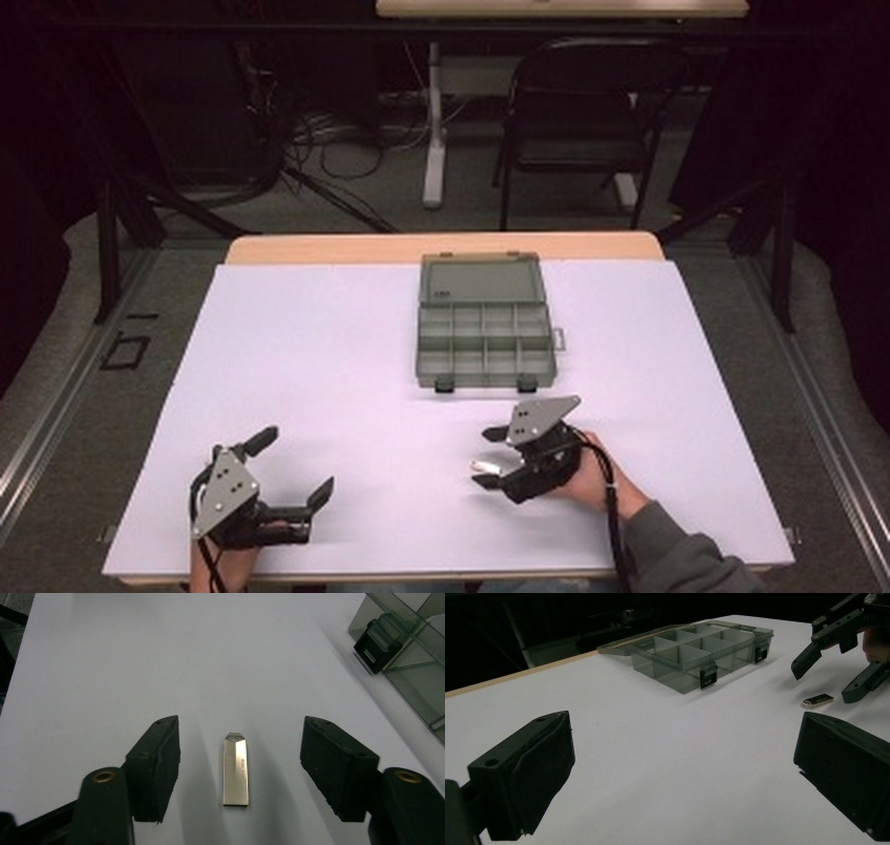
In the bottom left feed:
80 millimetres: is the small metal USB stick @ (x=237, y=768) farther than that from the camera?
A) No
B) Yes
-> B
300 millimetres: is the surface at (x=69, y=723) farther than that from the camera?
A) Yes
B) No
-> B
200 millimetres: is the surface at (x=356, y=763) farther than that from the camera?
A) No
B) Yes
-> A
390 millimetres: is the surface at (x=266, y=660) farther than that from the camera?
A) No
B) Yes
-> A
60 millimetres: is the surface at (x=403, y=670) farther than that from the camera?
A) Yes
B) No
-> A
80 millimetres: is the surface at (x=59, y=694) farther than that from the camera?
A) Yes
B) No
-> A
